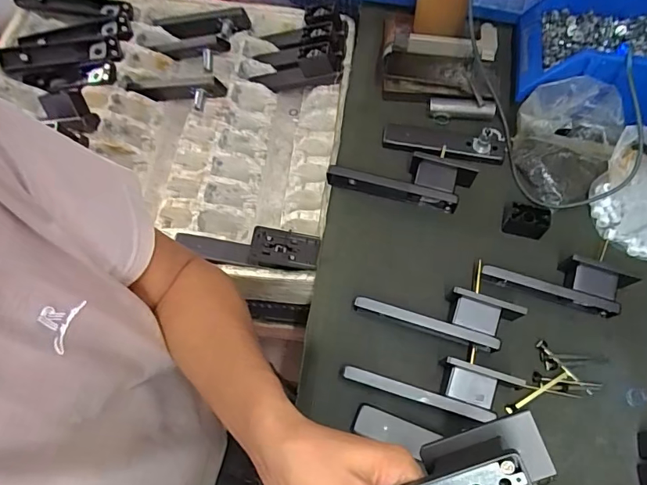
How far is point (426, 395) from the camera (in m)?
0.453
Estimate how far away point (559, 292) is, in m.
0.514
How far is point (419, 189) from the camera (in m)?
0.550
